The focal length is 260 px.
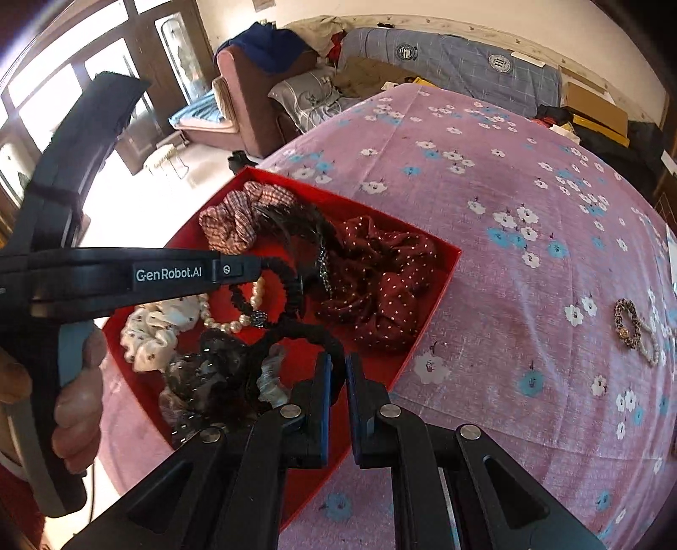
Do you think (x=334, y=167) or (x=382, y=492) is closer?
(x=382, y=492)

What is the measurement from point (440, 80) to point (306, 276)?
1.561 meters

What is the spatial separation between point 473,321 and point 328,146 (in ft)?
0.943

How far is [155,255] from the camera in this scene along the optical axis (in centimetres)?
6.7

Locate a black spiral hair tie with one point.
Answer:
[292, 284]

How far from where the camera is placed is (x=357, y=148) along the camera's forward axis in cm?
31.3

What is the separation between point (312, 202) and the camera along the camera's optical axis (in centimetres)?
23.4

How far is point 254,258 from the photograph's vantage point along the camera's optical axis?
0.547 ft

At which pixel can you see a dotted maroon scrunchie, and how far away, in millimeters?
(381,284), 173 millimeters

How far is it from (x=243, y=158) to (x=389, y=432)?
1911 millimetres

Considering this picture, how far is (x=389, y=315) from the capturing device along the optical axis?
0.161 meters

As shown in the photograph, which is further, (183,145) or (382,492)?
(183,145)

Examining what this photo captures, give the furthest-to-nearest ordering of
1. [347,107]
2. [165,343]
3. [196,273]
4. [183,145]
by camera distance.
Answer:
1. [183,145]
2. [347,107]
3. [165,343]
4. [196,273]

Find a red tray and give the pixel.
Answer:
(440, 288)

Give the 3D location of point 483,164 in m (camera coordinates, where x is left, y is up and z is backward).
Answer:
(-0.201, 0.172, -0.278)

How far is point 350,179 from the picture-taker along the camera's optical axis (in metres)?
0.281

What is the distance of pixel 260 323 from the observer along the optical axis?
185 millimetres

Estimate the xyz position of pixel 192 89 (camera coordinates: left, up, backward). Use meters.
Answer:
(1.798, 2.572, -2.160)

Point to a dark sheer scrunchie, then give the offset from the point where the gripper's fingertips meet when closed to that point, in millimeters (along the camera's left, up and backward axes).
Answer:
(212,377), offset (70, -11, 0)

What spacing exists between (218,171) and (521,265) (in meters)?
2.135

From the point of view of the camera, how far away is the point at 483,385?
15.7 centimetres
